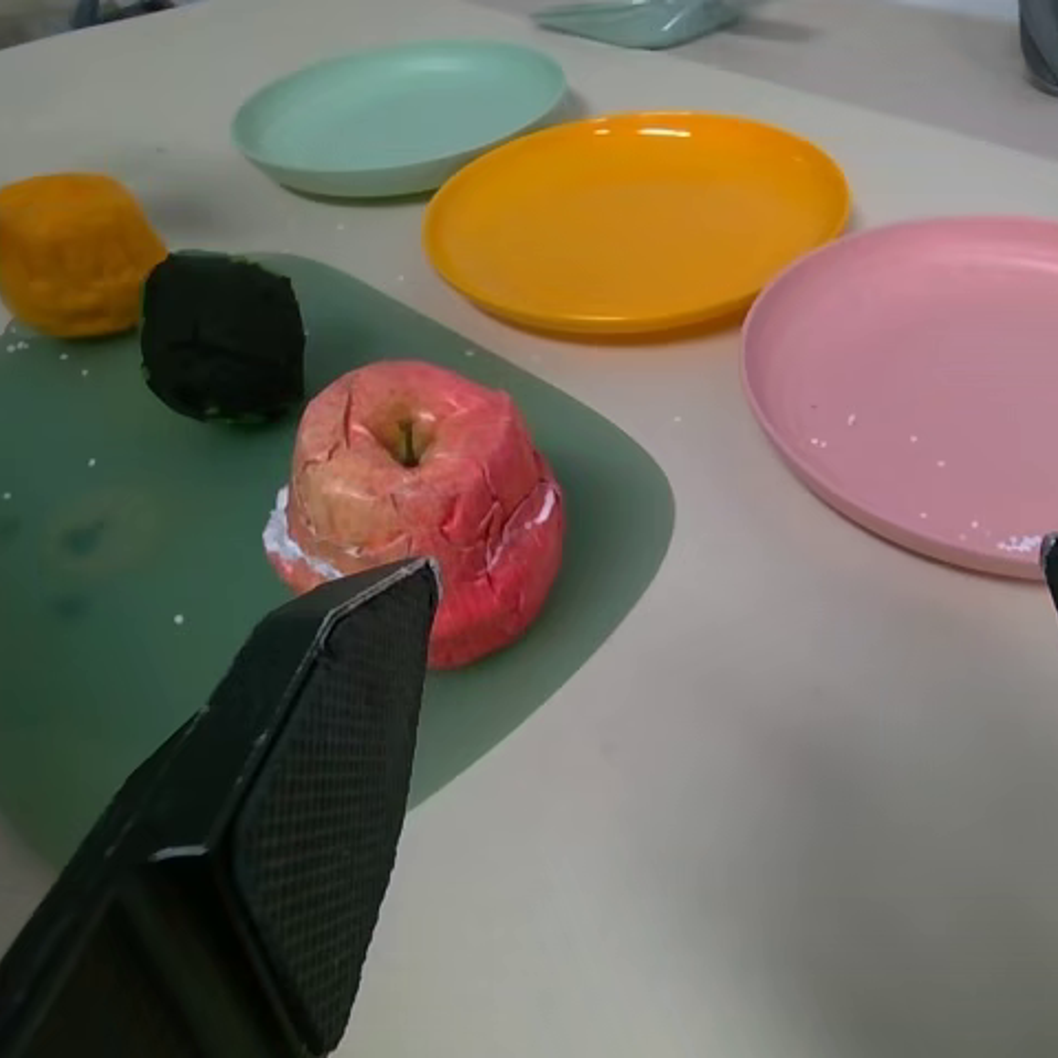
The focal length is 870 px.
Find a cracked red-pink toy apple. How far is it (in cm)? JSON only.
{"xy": [415, 530], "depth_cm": 20.2}
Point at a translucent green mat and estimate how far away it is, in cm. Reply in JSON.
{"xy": [95, 594], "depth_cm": 27.2}
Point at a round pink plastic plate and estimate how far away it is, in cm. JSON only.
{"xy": [1045, 384], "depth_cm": 31.6}
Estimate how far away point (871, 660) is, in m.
0.243
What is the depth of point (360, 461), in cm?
20.5
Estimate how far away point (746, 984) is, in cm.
18.6
